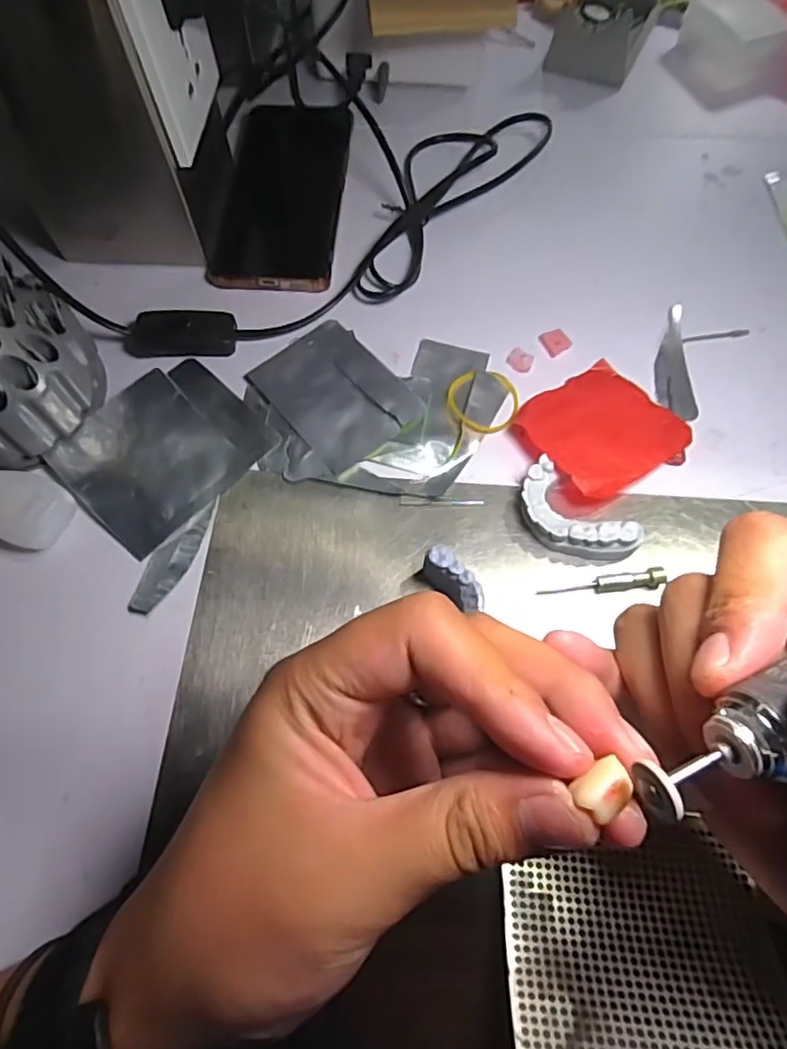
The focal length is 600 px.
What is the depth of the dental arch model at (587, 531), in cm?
30.2
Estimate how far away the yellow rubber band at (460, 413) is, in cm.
34.4
